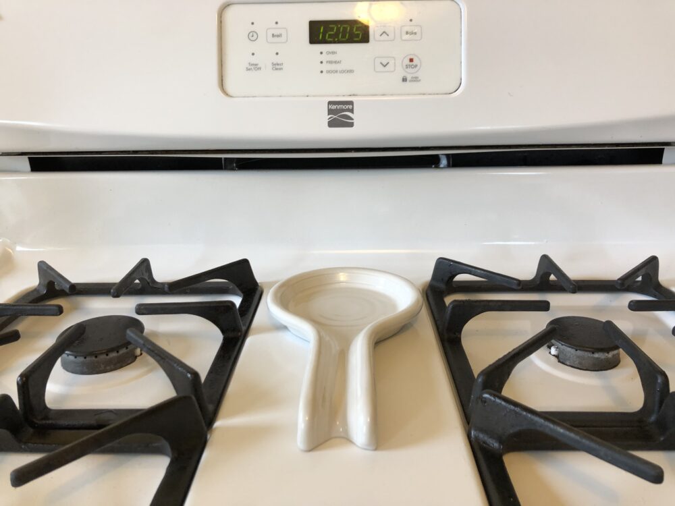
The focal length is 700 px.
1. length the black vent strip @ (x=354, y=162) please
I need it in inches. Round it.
I make the black vent strip @ (x=354, y=162) about 25in.
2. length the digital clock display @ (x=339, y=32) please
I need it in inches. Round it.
I make the digital clock display @ (x=339, y=32) about 2in.
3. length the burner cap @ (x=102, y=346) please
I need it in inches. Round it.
I make the burner cap @ (x=102, y=346) about 3in.
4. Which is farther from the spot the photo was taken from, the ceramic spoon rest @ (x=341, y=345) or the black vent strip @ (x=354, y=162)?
The black vent strip is deeper.
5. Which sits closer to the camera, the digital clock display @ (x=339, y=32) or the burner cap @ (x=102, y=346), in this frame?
The burner cap.
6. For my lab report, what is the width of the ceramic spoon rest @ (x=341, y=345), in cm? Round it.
Around 13cm, I'd say.
